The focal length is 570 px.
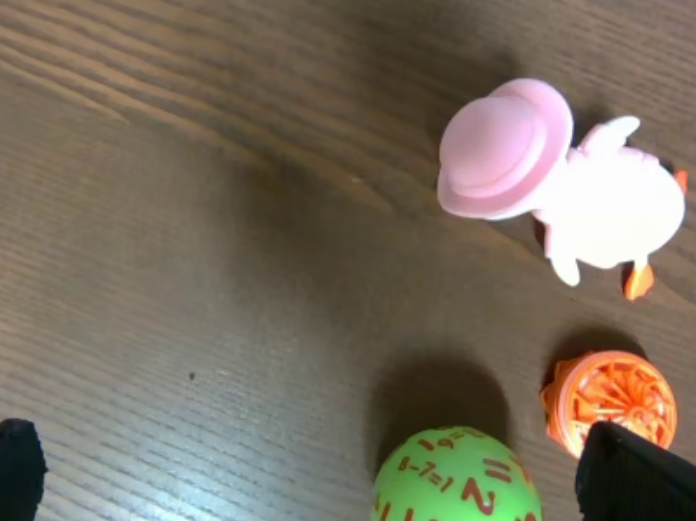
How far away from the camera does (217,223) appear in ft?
0.880

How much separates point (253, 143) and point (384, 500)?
0.170 m

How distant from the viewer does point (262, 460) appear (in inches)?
10.17

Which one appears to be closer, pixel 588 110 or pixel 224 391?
pixel 224 391

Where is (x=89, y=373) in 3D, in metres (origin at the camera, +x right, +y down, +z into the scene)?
(-0.120, 0.053, 0.253)

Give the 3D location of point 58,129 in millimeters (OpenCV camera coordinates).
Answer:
(-142, -64, 264)

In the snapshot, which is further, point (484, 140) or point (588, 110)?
point (588, 110)

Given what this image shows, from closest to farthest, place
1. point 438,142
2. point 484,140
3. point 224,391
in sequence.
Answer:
1. point 484,140
2. point 224,391
3. point 438,142

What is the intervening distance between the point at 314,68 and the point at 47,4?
0.457ft

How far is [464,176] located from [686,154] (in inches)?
5.39

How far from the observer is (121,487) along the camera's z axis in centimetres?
24.9

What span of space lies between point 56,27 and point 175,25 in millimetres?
60

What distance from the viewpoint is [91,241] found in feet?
0.853

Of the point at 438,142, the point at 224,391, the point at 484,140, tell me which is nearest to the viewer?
the point at 484,140

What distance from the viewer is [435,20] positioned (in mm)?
294

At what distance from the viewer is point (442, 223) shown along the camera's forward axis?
28.1 cm

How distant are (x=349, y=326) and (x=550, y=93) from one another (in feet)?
0.438

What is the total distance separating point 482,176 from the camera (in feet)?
0.786

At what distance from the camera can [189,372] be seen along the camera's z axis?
0.259 meters

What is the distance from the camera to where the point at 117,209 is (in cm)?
26.3

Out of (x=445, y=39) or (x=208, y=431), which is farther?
(x=445, y=39)

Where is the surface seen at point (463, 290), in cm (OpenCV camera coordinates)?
(5.5, 1.4, 27.9)

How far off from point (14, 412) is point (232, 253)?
0.405 ft
